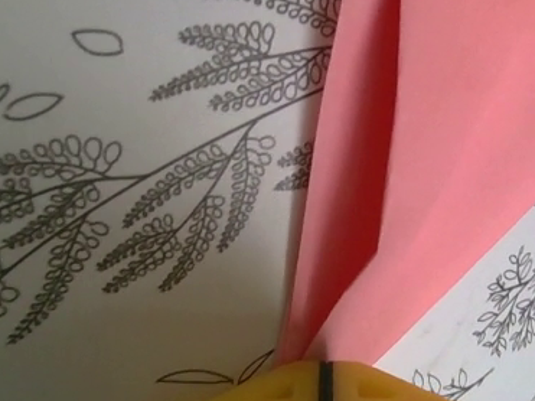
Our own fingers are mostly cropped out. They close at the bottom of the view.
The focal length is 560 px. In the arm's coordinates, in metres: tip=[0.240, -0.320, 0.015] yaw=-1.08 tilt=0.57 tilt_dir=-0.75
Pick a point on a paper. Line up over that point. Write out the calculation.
Paper: at (531, 46)
Spot straight below the gripper: (317, 382)
Offset right in the picture ≈ 0.044 m
Offset up in the picture ≈ 0.055 m
Picture right, in the arm's axes = (cos(yaw), sin(yaw)) = (cos(-1.08), sin(-1.08)) = (0.471, -0.882)
Picture up, in the arm's axes = (-sin(yaw), cos(yaw)) = (0.882, 0.471)
Move = offset right × picture right + offset up × picture up = 0.044 × (0.471, -0.882) + 0.055 × (0.882, 0.471) = (0.069, -0.013) m
New position = tip + move = (0.240, -0.320) + (0.069, -0.013) = (0.309, -0.333) m
Distance to move = √(0.069² + (-0.013)²) = 0.070 m
Lined up to begin with (within 0.02 m)? 0.070 ≥ 0.02, so no
